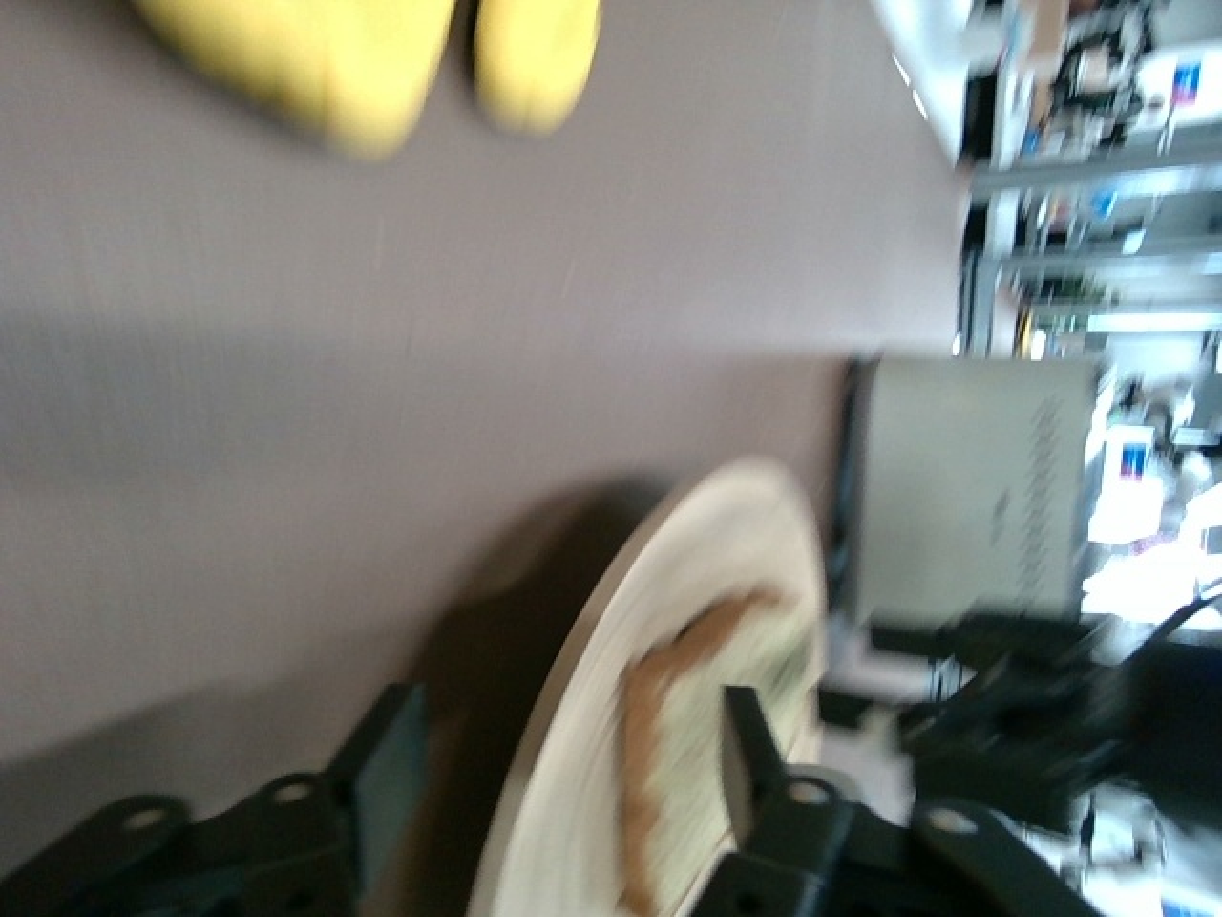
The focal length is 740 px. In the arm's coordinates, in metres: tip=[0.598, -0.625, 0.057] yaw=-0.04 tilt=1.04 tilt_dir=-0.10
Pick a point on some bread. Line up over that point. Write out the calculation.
Bread: at (753, 639)
Where the gripper would land: (383, 689)
Error right in the picture ≈ 0.165 m
Error up in the picture ≈ -0.035 m (measured in the arm's xy plane; from this camera angle, the point appears above the landing spot)
Picture right, in the arm's axes = (cos(yaw), sin(yaw)) = (cos(-0.04), sin(-0.04)) = (0.999, -0.040)
Picture up, in the arm's axes = (-sin(yaw), cos(yaw)) = (0.040, 0.999)
Move = error right × picture right + error up × picture up = 0.165 × (0.999, -0.040) + (-0.035) × (0.040, 0.999) = (0.163, -0.042) m
Target = tip + move = (0.598, -0.625) + (0.163, -0.042) = (0.761, -0.667) m
Distance to move = √(0.163² + (-0.042)²) = 0.168 m
Lined up already (within 0.02 m)? 0.168 ≥ 0.02, so no
